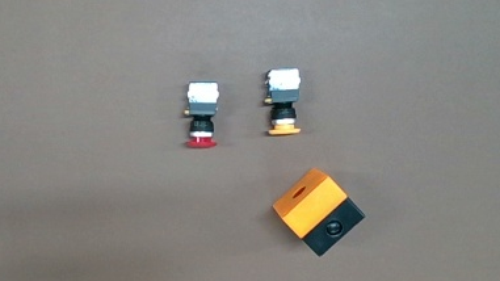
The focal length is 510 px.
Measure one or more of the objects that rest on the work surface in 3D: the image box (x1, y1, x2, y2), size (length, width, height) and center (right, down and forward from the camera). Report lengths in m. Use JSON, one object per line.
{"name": "small toy figurine", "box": [273, 169, 365, 256], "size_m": [0.073, 0.070, 0.077], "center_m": [0.075, 0.080, 0.623]}
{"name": "small toy figurine", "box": [265, 68, 301, 135], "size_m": [0.073, 0.038, 0.031], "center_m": [0.036, -0.045, 0.632]}

